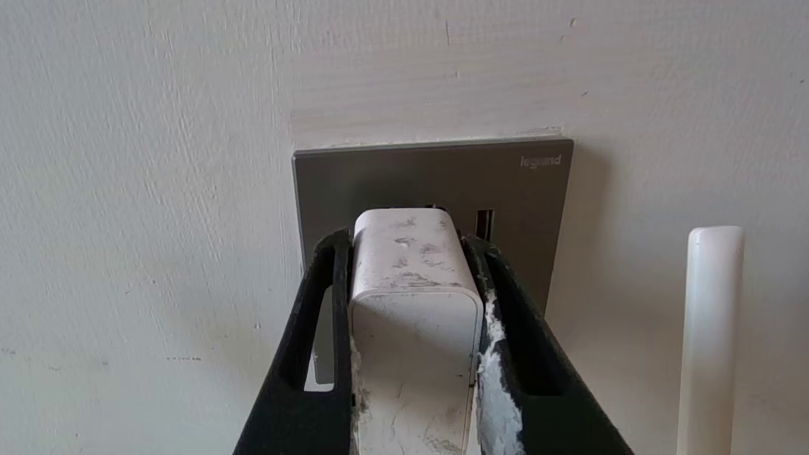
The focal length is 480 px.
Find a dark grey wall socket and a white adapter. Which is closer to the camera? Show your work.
Dark grey wall socket: at (527, 191), depth ≈ 15.0 cm
White adapter: at (414, 352), depth ≈ 9.9 cm
Compare the depths: 9.9 < 15.0
Answer: white adapter
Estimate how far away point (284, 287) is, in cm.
16.7
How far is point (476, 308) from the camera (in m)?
0.095
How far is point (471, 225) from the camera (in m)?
0.153
